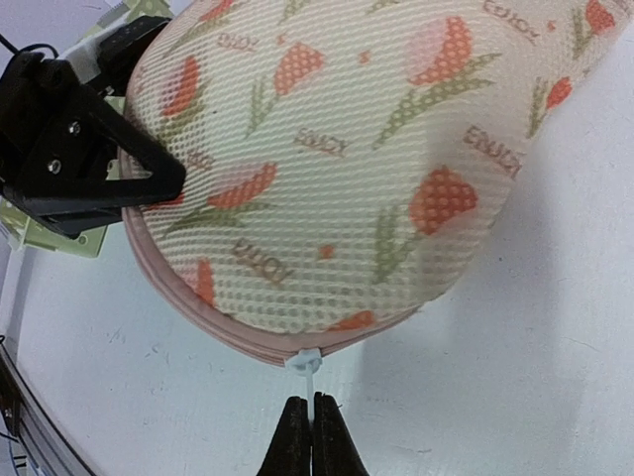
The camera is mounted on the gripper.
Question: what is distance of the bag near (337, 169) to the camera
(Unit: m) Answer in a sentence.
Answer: Measured from the camera, the bag near (337, 169) is 0.119 m away.

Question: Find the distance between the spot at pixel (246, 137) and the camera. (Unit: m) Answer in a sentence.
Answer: The depth of the spot at pixel (246, 137) is 0.134 m.

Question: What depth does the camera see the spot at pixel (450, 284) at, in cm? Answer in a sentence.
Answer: The spot at pixel (450, 284) lies at roughly 10.6 cm from the camera.

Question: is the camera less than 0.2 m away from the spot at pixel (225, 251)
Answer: yes

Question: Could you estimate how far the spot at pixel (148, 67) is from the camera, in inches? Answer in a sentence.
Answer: The spot at pixel (148, 67) has a depth from the camera of 5.8 in.

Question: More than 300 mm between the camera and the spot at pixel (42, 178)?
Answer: no

